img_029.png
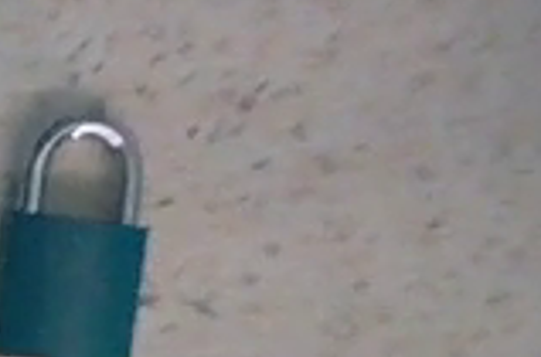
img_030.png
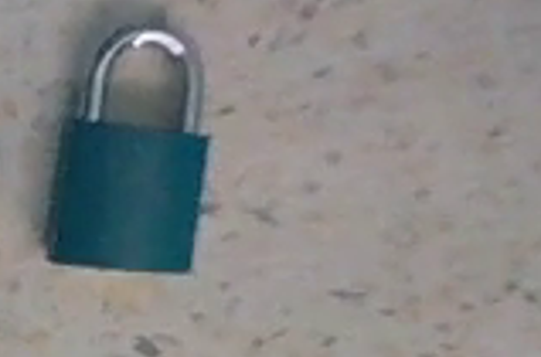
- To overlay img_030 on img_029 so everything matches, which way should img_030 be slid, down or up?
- Down.
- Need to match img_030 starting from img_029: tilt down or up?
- Down.
